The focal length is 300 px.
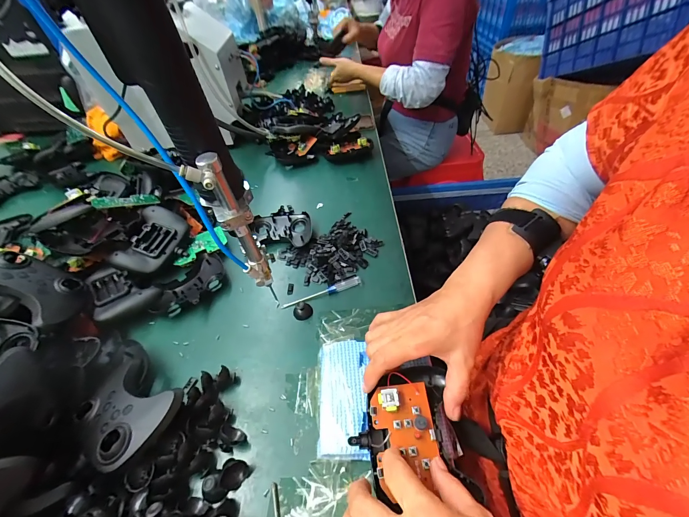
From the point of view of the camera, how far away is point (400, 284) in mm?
447

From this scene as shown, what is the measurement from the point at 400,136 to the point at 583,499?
3.567ft

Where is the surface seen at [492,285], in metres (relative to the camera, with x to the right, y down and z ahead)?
(0.147, 0.027, 0.300)

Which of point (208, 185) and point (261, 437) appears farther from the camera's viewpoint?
point (261, 437)

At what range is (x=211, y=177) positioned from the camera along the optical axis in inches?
7.93

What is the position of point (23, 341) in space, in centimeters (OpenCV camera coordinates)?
(-37.5, 9.7, 35.3)

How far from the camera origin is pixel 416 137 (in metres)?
1.088

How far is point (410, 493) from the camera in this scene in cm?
20.7

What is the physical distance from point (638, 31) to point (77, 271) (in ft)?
6.472

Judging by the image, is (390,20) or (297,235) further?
(390,20)

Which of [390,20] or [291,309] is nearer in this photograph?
[291,309]

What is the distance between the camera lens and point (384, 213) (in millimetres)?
554

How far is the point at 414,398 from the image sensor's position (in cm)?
29.5

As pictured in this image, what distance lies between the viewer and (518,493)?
263 millimetres

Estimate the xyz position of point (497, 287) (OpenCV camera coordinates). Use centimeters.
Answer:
(15.4, 2.9, 30.3)

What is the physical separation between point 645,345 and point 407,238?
885 mm

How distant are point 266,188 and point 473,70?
88.9 centimetres

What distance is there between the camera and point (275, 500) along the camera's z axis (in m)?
0.284

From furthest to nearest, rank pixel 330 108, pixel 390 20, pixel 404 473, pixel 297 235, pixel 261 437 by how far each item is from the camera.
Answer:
pixel 390 20 → pixel 330 108 → pixel 297 235 → pixel 261 437 → pixel 404 473

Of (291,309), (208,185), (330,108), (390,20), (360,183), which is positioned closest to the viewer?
(208,185)

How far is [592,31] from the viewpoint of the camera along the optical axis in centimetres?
144.8

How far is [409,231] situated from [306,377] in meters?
0.783

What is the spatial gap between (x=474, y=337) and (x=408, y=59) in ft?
3.278
